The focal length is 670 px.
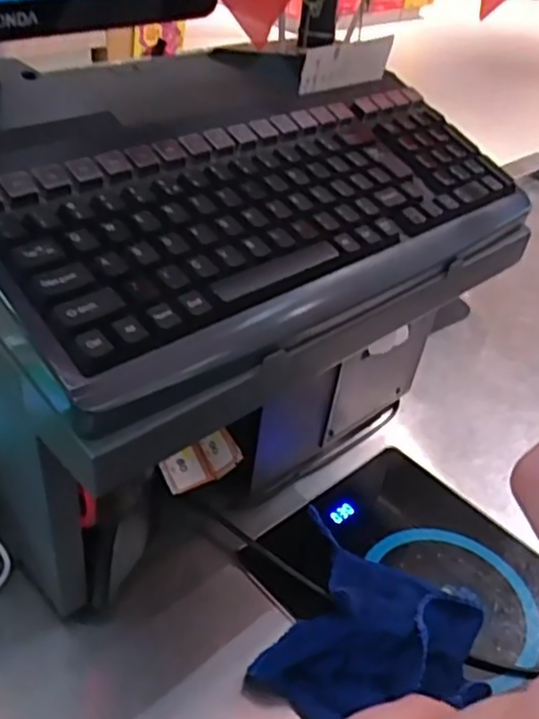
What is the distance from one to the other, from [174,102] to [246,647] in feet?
1.234

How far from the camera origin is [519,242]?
52.0 centimetres

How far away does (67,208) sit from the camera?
0.339m

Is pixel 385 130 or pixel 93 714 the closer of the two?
pixel 93 714

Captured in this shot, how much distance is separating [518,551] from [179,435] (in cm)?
35.7

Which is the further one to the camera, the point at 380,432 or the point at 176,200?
the point at 380,432

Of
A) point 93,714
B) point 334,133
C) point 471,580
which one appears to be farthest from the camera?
point 471,580

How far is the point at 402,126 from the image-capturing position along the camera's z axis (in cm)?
49.9

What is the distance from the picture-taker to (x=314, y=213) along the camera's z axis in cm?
40.7

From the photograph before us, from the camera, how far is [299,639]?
17.39 inches

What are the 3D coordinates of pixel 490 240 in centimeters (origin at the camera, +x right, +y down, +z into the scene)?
(16.0, -8.6, 48.9)

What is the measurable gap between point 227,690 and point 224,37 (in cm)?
46.3

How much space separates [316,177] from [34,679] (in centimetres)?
37.1

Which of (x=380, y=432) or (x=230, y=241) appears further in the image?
(x=380, y=432)

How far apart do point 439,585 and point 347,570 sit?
0.243 feet

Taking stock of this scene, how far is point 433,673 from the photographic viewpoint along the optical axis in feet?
1.393

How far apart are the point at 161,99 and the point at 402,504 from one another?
0.378 metres

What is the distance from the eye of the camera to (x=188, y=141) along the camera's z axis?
0.406m

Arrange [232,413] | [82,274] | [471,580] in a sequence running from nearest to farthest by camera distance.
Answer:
[82,274]
[232,413]
[471,580]

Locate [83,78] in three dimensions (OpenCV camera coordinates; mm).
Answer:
(-123, -185, 445)

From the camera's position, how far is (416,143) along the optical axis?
49.3 cm

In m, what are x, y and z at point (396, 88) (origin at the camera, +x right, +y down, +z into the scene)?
(0.101, -0.214, 0.537)

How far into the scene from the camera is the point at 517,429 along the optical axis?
0.671 metres
